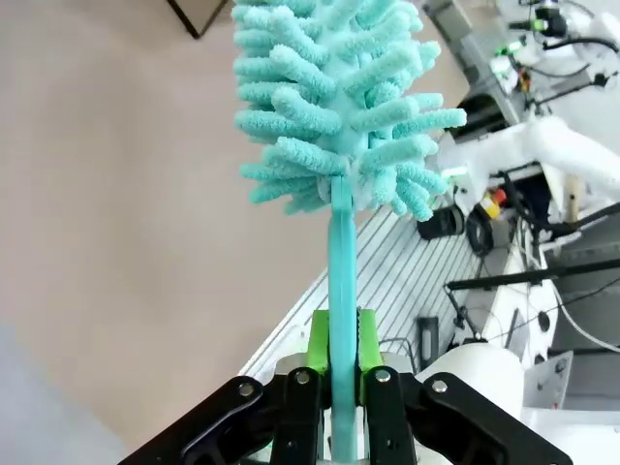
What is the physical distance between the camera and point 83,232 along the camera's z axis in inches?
12.40

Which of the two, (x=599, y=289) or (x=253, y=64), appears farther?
(x=599, y=289)

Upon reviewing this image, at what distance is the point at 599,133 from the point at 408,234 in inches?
128.00

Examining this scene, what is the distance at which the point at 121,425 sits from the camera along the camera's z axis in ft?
0.986

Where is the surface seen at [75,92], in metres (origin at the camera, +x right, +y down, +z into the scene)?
(-0.277, -0.170, 0.318)

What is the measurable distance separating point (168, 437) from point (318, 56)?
0.428 ft

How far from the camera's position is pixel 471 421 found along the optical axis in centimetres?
7.9

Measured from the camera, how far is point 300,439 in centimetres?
7.9

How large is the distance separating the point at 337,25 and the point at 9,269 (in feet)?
1.194

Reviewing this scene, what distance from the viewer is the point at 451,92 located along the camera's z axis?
34.12 inches

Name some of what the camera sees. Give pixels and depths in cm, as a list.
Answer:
- fluffy teal duster (334, 97): 11.7 cm

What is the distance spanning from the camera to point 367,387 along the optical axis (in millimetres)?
98

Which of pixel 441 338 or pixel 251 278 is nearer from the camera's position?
pixel 251 278

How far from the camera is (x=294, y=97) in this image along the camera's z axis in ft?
0.350

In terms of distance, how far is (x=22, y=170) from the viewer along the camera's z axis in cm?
27.6

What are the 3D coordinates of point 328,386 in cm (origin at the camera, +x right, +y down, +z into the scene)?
(0.6, 5.1, 11.4)

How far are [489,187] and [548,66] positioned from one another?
1.710 metres

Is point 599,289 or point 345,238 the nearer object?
point 345,238
